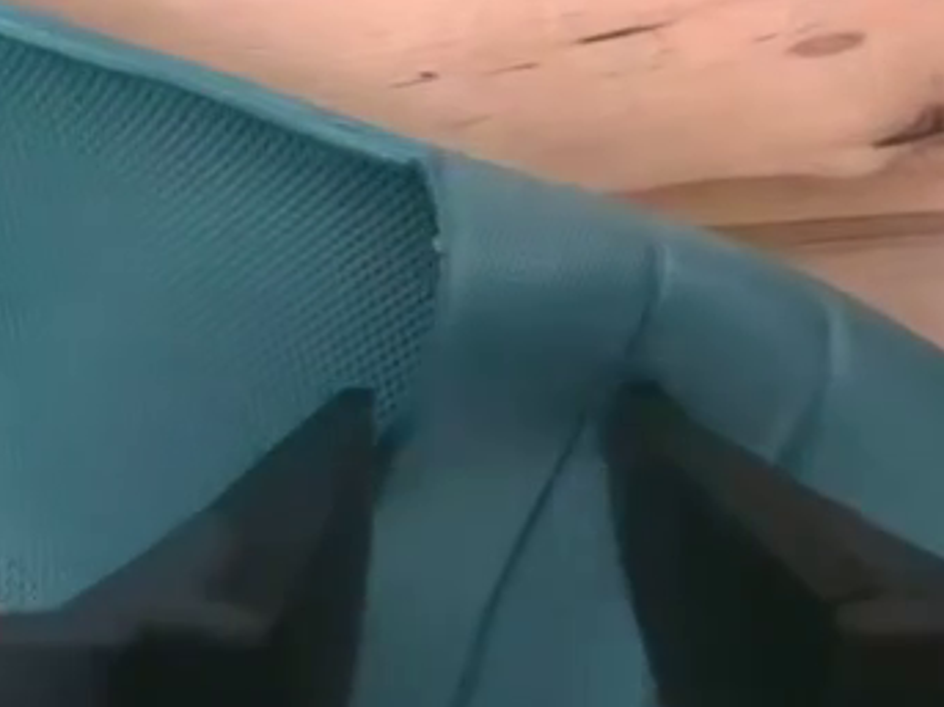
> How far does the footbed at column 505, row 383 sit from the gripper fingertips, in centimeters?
0.4
